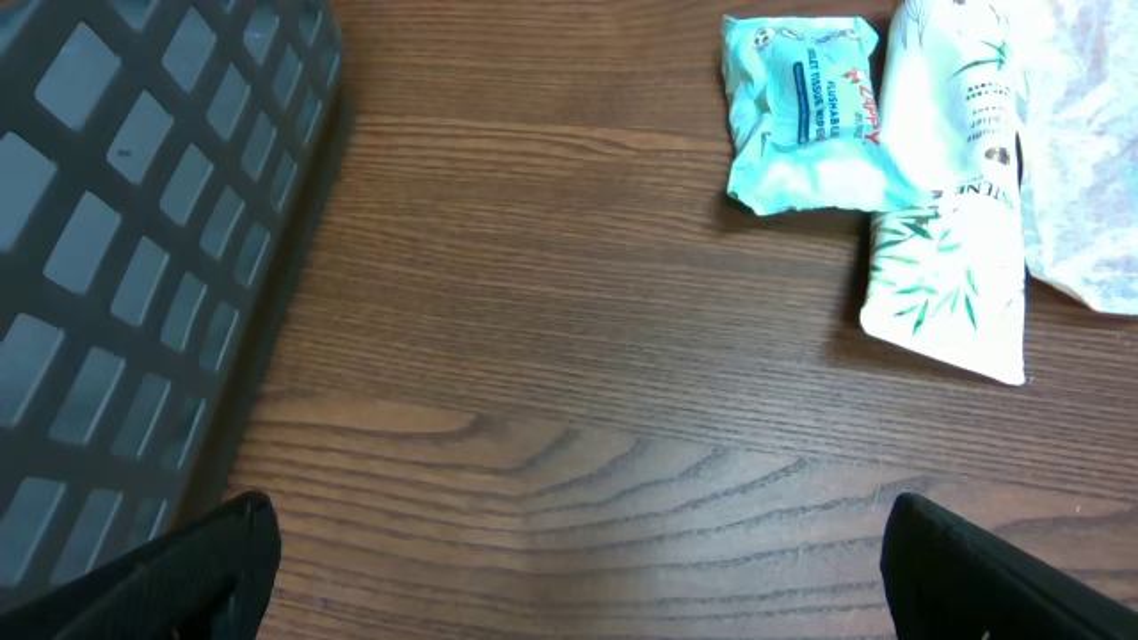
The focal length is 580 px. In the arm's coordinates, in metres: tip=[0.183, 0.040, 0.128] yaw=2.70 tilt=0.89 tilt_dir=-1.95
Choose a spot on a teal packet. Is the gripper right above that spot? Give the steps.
Teal packet: pixel (811, 160)
Going straight down, the gripper lands at: (597, 560)
Error right in the image ≈ 0.095 m
Error up in the image ≈ 0.159 m
Image right, in the arm's axes = (cos(yaw), sin(yaw)) = (cos(2.70), sin(2.70)) = (-0.904, 0.427)
Image up, in the arm's axes = (-sin(yaw), cos(yaw)) = (-0.427, -0.904)
Move = error right · image right + error up · image up = 0.095 · (-0.904, 0.427) + 0.159 · (-0.427, -0.904) = (-0.154, -0.103) m
Target = tip + move = (0.183, 0.040) + (-0.154, -0.103) = (0.029, -0.063) m
Length of the move = √((-0.154)² + (-0.103)²) = 0.185 m
Lined up (within 0.02 m)? 0.185 ≥ 0.02, so no
